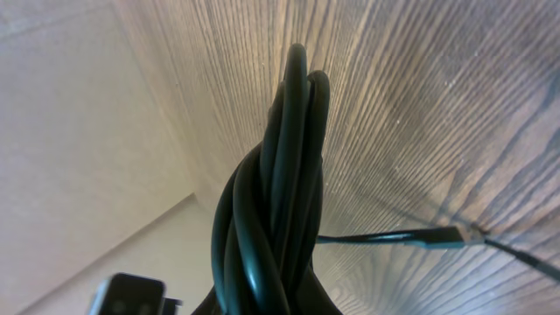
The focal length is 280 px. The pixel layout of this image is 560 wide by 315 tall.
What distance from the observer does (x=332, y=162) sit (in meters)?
0.274

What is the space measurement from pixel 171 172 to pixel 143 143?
0.168 meters

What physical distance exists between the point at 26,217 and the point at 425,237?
0.751m

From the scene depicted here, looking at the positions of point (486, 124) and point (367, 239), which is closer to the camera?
point (486, 124)

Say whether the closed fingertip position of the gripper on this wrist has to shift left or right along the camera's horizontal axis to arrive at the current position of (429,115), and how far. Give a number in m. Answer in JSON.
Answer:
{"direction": "right", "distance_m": 0.092}

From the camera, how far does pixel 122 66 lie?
543mm

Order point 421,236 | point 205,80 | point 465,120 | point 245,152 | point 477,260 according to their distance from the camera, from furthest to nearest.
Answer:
point 245,152
point 205,80
point 421,236
point 477,260
point 465,120

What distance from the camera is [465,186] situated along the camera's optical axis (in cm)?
18.1

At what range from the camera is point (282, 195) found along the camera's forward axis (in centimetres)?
7.4

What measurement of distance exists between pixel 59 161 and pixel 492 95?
702 mm

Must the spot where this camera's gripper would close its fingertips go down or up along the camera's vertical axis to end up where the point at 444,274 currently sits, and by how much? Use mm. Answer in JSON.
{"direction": "down", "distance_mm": 70}

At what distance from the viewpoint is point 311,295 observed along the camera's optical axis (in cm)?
6.2

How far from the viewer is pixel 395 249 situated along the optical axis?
0.282 m

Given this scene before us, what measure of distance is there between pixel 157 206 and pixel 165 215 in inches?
3.56

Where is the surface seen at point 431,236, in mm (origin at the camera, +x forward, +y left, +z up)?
(226, -124, -65)

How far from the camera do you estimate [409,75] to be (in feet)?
0.541

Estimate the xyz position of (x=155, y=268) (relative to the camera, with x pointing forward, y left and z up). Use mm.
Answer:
(886, 384, -352)

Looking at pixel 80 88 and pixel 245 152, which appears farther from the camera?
pixel 80 88

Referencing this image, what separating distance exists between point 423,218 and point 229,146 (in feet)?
1.009

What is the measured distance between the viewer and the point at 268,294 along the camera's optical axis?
0.203 ft

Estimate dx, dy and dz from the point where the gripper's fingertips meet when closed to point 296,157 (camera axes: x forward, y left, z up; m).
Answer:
(-0.018, -0.005, 0.034)

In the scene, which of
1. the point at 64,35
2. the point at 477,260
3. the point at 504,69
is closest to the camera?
the point at 504,69

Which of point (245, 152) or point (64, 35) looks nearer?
point (245, 152)

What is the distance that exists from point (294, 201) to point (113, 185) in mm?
770

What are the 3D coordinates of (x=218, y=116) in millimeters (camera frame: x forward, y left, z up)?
(418, 87, 58)

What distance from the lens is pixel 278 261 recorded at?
0.230ft

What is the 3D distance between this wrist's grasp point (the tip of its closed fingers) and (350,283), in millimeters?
384
